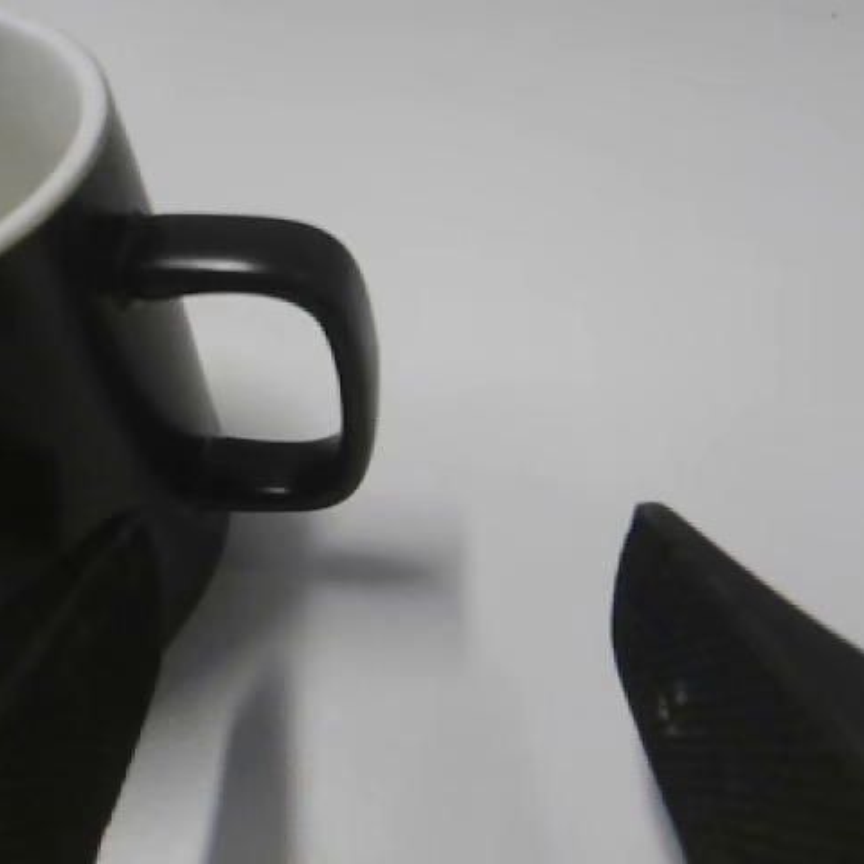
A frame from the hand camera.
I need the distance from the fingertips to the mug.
Approximately 2.1 inches.
